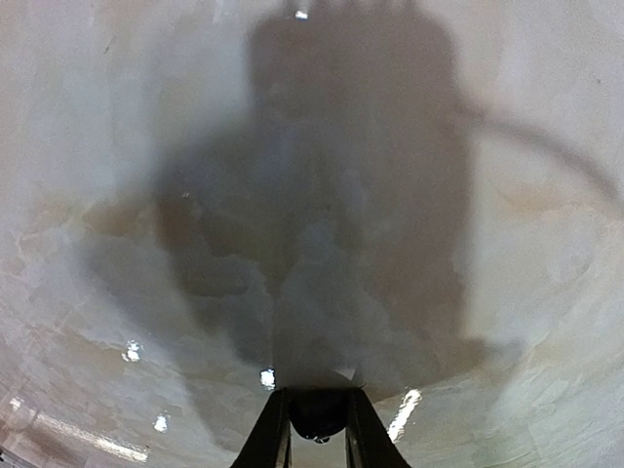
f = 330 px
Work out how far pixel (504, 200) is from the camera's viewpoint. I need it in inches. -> 2.4
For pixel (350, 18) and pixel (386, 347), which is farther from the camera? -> pixel (386, 347)
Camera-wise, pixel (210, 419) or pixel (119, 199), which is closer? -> pixel (119, 199)
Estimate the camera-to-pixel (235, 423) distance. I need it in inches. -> 4.1
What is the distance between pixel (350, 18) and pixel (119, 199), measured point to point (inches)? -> 2.3
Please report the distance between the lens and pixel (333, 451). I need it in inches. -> 4.4
